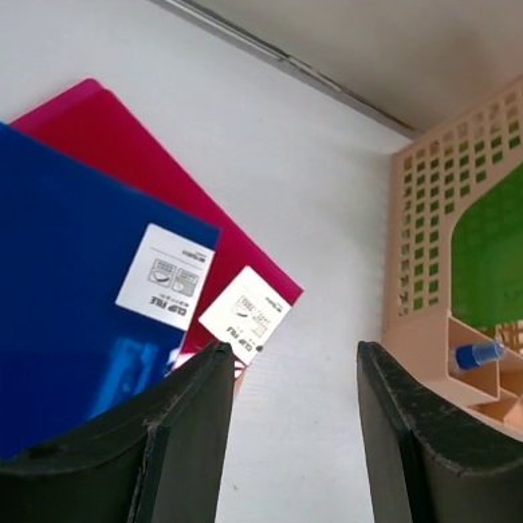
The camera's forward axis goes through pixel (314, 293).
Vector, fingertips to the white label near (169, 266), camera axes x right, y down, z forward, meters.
-0.101, -0.036, 0.237
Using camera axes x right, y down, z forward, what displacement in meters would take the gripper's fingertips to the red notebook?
-0.050, -0.014, 0.285
